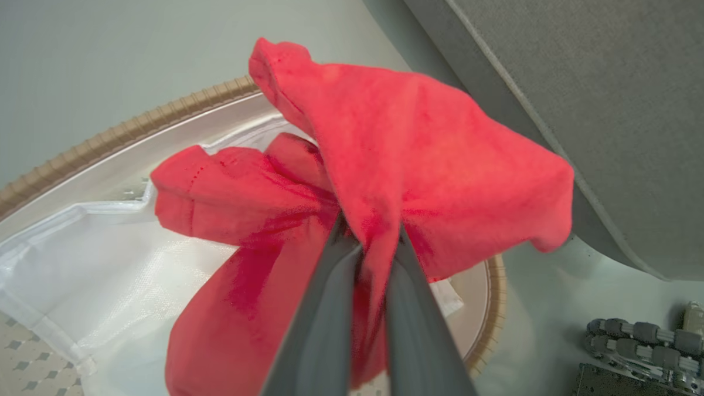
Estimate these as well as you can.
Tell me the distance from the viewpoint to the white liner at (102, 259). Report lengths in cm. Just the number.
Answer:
19.3
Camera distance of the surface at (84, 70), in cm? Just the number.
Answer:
28.7
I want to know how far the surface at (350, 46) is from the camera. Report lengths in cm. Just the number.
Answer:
37.7
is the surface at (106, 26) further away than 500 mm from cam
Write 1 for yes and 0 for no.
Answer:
0
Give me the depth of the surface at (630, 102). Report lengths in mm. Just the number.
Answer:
207
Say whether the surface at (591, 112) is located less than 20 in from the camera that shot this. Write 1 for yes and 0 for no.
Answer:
1
